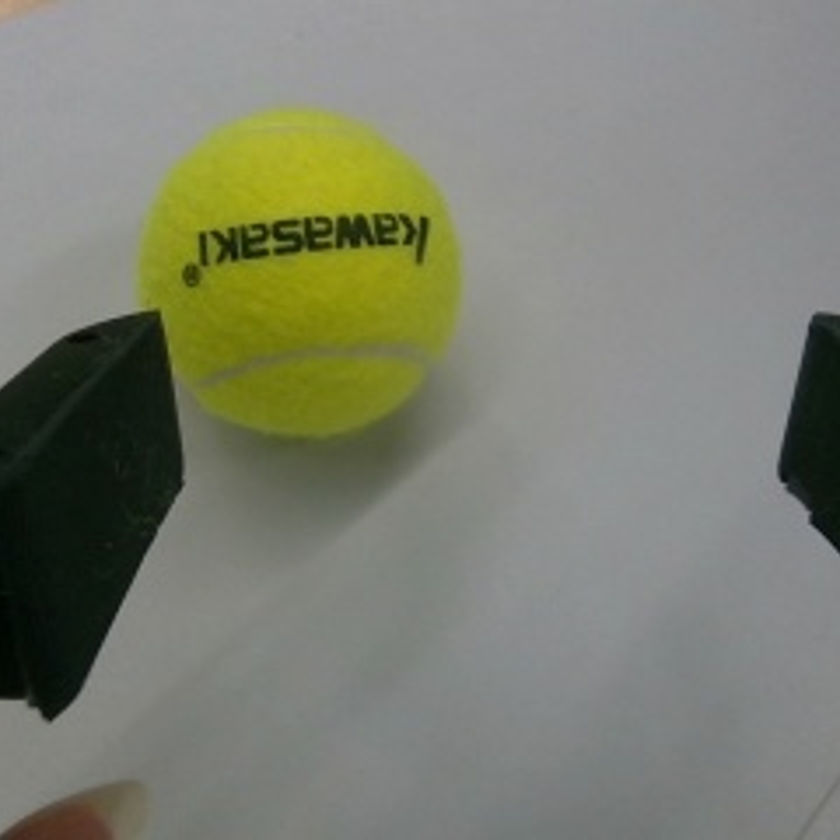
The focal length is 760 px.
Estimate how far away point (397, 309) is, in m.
0.139
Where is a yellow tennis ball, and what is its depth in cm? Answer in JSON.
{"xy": [299, 271], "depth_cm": 13.1}
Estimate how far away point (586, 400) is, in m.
0.198
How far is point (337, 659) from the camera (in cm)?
15.9
